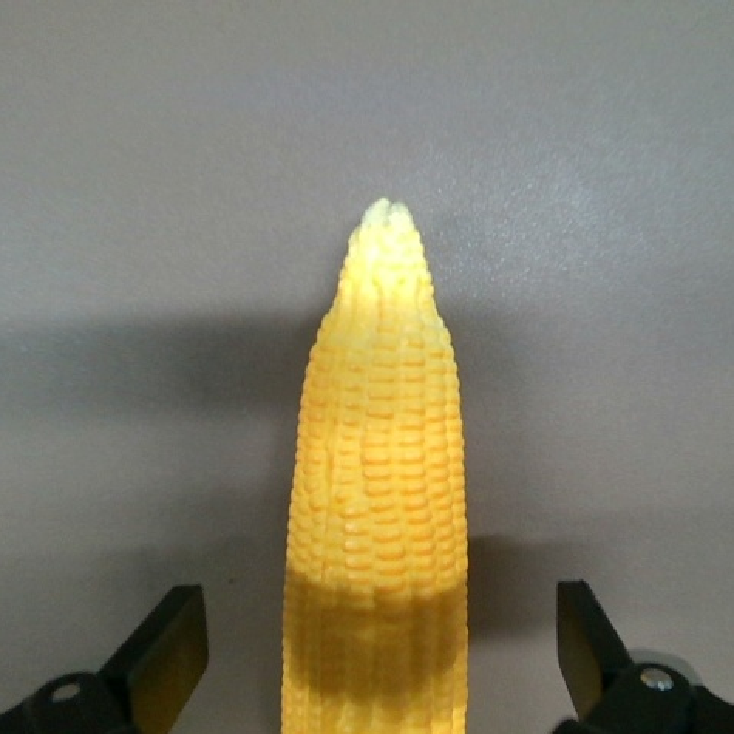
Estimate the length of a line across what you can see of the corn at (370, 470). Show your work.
Actual span ≈ 4.1 cm
Endpoints: (295, 469), (462, 473)
Span in the image = √((462 − 295)² + (473 − 469)²) = 167 px
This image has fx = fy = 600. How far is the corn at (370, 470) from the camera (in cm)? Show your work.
Distance from the camera = focal length × actual span ÷ span in the image = 600 × 4.1 ÷ 167 = 14.7 cm
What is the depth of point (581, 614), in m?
0.130
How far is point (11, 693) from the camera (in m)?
0.179
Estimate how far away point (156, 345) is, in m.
0.165
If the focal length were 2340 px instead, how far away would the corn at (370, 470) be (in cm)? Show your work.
Distance from the camera = focal length × actual span ÷ span in the image = 2340 × 4.1 ÷ 167 = 57.4 cm
